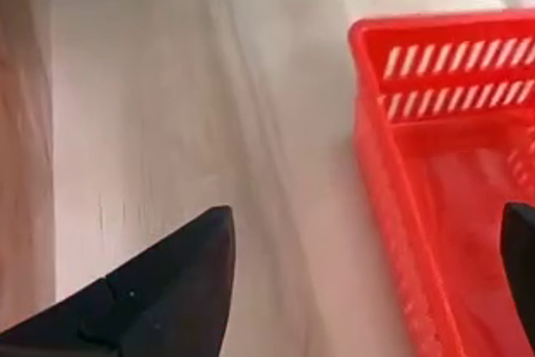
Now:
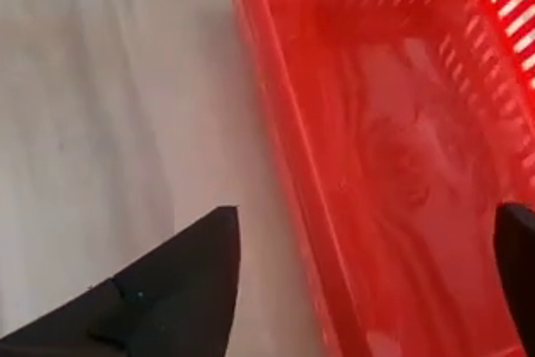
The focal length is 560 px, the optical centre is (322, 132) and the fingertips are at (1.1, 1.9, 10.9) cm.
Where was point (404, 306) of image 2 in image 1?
out of view
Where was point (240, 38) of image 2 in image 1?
[359, 158]
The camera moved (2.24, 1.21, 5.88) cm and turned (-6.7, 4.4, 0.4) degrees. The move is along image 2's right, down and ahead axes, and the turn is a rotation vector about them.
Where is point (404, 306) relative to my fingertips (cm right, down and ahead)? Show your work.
In image 1: out of view, so can't triangulate
Depth ≈ 15.1 cm
Right of the camera = (x − centre x) × depth / focal length = (404 − 322) × 15.1 / 560 = 2.2 cm
Down from the camera = (y − centre y) × depth / focal length = (306 − 132) × 15.1 / 560 = 4.7 cm
Offset = (right, down, depth) − fingertips = (2.2, 4.7, 15.1) − (1.1, 1.9, 10.9) = (1.1, 2.8, 4.2) cm
Would the fingertips close on that exact spot? no
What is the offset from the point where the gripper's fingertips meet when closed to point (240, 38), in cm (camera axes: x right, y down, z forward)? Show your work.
In image 1: (359, 158)
Lens distortion: small
With the camera's turn undone = (359, 158) rotated by (6.7, -4.4, -0.4) degrees = (316, 92)
Parallax in x = 316 − 240 = 76 px
Pixels from centre = 316 − 322 = -6 px
Depth = (focal length × move right − pixels from centre × move ahead) / parallax = (560 × 2.24 − (-6) × 5.88) / 76 = (1254.4 − (-35.28)) / 76 = 1289.68 / 76 = 17.0 cm
Right of the camera = (x − centre x) × depth / focal length = (240 − 322) × 17.0 / 560 = -2.5 cm
Down from the camera = (y − centre y) × depth / focal length = (38 − 132) × 17.0 / 560 = -2.9 cm
Offset = (right, down, depth) − fingertips = (-2.5, -2.9, 17.0) − (1.1, 1.9, 10.9) = (-3.6, -4.8, 6.1) cm
Would the fingertips close on that exact spot? no
